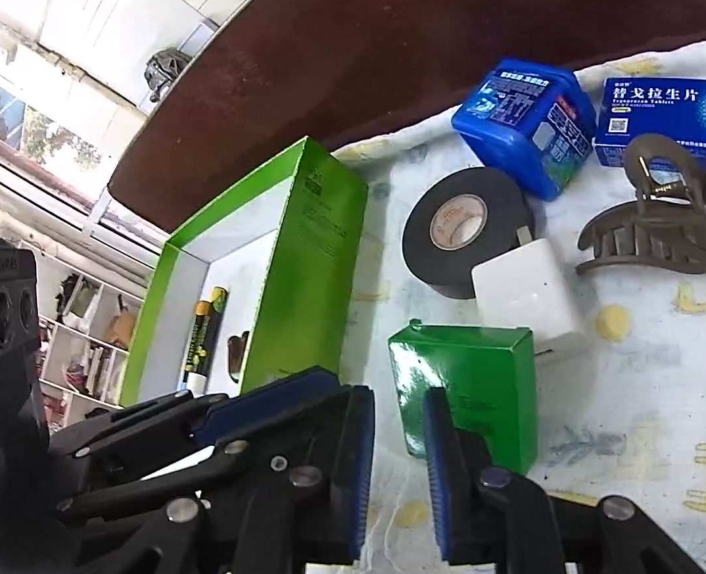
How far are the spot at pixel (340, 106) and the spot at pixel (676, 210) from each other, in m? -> Straight line: 0.227 m.
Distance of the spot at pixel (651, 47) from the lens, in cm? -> Around 14.9 cm.
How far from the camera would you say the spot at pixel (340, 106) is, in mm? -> 268 mm from the camera.
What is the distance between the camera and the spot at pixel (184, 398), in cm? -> Close to 16.0 cm.
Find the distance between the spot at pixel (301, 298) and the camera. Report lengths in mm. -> Looks like 241 mm.
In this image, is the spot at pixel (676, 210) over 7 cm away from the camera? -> Yep
